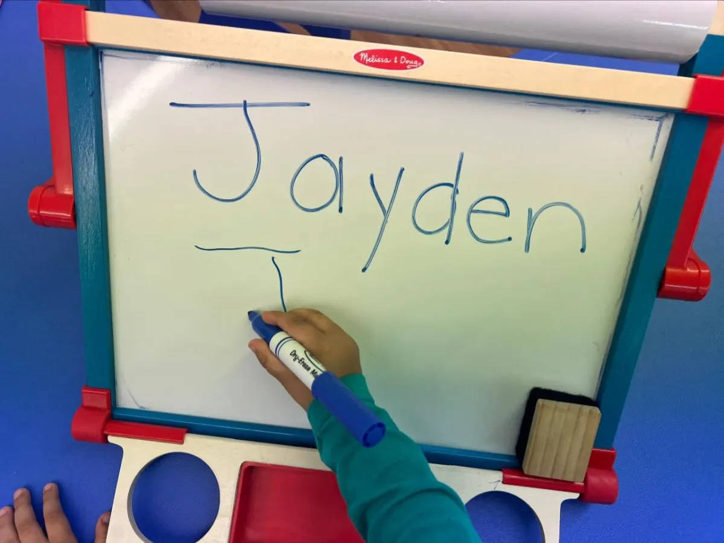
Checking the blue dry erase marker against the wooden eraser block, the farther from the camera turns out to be the wooden eraser block.
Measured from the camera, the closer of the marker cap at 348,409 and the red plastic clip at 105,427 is the marker cap.
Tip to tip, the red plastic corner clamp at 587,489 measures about 88 millimetres.
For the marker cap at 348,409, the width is 18 millimetres.
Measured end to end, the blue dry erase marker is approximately 114 millimetres.
